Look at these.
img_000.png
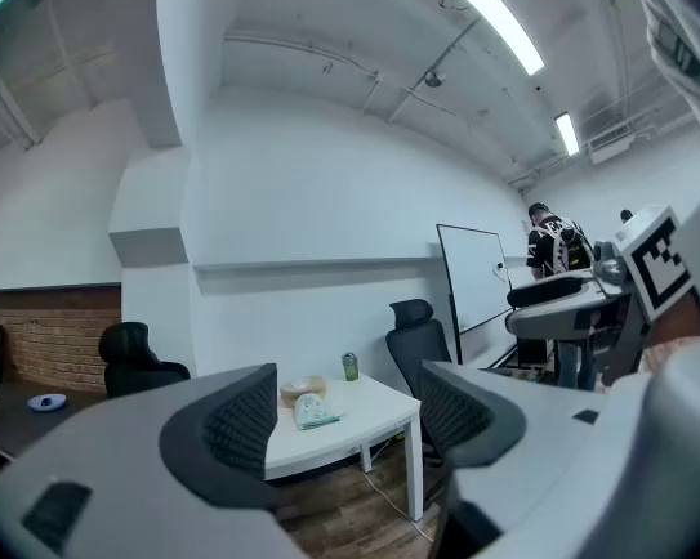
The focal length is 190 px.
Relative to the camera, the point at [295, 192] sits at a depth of 116.0 centimeters.
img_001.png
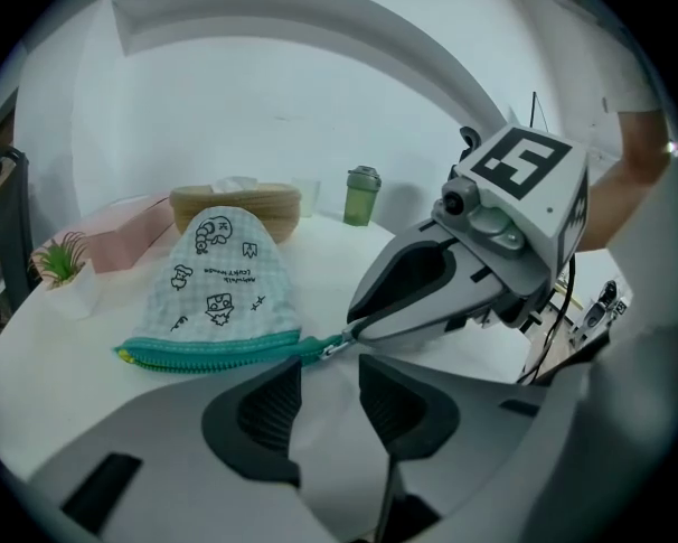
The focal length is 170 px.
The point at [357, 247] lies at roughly 32.2 centimeters from the camera.
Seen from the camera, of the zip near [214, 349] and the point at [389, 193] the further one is the point at [389, 193].
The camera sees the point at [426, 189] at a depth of 74.6 centimeters.
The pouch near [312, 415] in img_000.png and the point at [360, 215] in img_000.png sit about 120.6 centimeters from each other.
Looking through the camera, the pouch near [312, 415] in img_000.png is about 65.3 centimeters away.
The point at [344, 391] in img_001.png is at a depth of 10.2 centimeters.
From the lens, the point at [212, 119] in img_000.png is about 96.4 centimeters away.
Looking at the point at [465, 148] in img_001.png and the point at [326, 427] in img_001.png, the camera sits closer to the point at [326, 427] in img_001.png.
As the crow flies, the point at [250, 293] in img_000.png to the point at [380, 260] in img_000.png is 92.4 centimeters.
